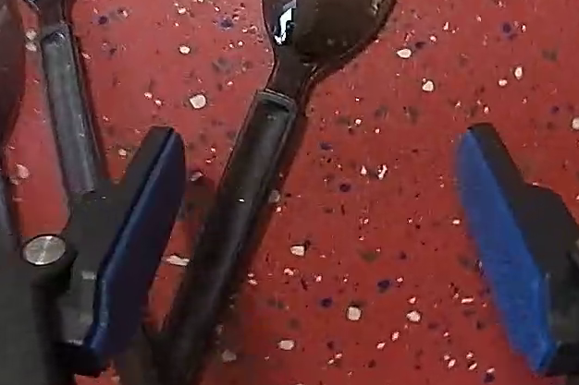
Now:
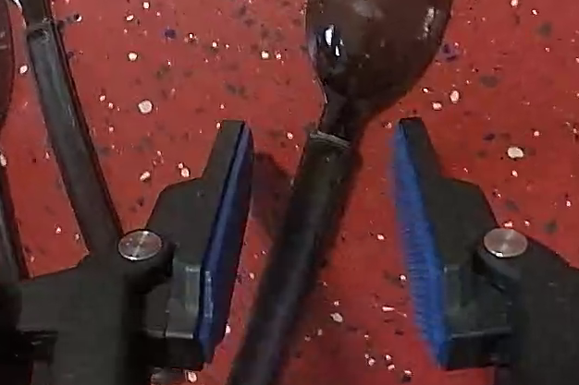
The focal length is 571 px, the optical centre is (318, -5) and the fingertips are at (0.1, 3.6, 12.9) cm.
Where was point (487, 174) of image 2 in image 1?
[557, 143]
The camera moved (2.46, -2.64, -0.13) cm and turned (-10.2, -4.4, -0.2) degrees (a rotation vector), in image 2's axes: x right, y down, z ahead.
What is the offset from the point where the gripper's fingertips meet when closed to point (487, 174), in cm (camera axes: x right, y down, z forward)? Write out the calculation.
In image 1: (557, 143)
Lens distortion: noticeable, but triangulation still works here
Corrected for the turn = (557, 143) rotated by (10.2, 4.4, 0.2) degrees = (602, 42)
Disparity in y = 42 - 174 = -132 px
Pixels from centre = 42 - (-5) = 47 px
Depth = (focal length * move down - pixels from centre * move ahead) / disparity = (571 * (-2.64) - 47 * (-0.13)) / (-132) = (-1507.44 - (-6.11)) / (-132) = -1501.33 / (-132) = 11.4 cm
Right of the camera ~ 3.6 cm
Down from the camera ~ 3.8 cm
Offset = (right, down, depth) - fingertips = (3.6, 3.8, 11.4) - (0.1, 3.6, 12.9) = (3.5, 0.2, -1.5) cm
Between the fingers? maybe
